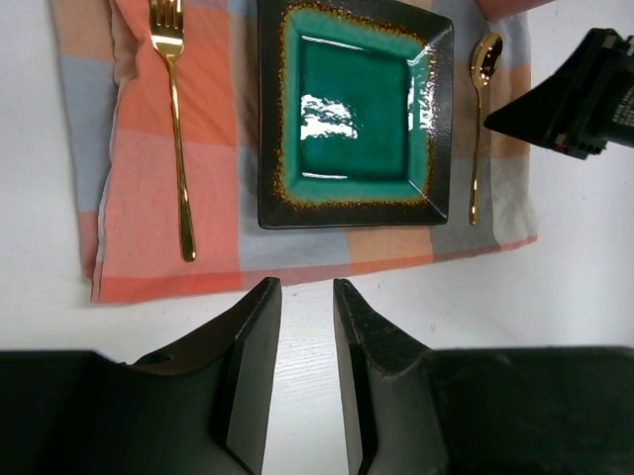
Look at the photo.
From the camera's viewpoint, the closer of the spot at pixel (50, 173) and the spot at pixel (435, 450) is the spot at pixel (435, 450).
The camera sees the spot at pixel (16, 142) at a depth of 0.250 m.
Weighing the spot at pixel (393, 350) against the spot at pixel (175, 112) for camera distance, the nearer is the spot at pixel (393, 350).
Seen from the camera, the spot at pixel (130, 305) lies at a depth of 0.289 m.
